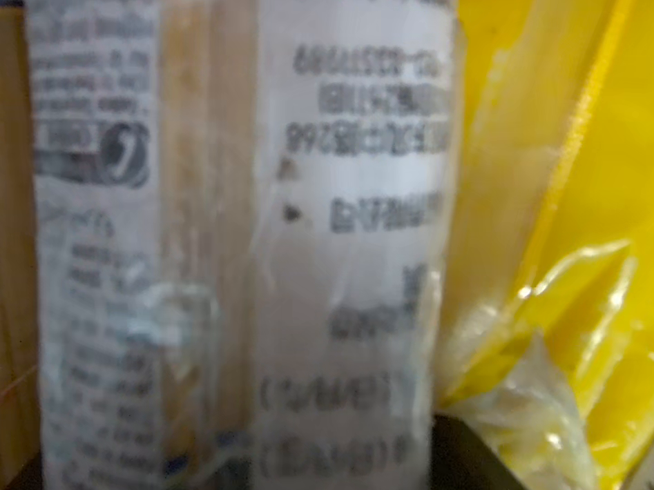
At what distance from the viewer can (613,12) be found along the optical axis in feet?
0.213

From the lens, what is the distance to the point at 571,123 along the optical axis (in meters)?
0.068

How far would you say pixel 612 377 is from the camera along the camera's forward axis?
0.084 m

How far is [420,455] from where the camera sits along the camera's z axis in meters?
0.072

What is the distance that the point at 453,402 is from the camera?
8.2cm

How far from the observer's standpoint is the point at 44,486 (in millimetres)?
71

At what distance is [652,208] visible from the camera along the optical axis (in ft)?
0.245

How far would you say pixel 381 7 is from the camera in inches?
2.09

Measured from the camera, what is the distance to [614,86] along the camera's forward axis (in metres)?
0.068
